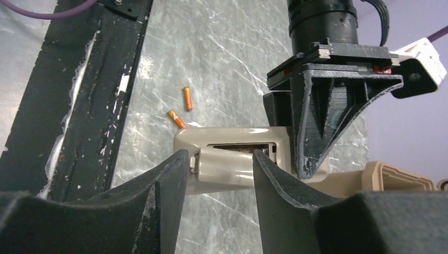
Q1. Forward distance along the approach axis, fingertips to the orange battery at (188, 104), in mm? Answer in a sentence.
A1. I'd say 213 mm.

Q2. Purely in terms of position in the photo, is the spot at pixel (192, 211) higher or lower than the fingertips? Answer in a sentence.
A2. The spot at pixel (192, 211) is lower in the photo.

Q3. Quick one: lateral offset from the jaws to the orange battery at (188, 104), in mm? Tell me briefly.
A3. About 66 mm to the left, I think.

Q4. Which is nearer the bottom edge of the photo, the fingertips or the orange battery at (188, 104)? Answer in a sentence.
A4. The fingertips are nearer the bottom of the photo than the orange battery at (188, 104).

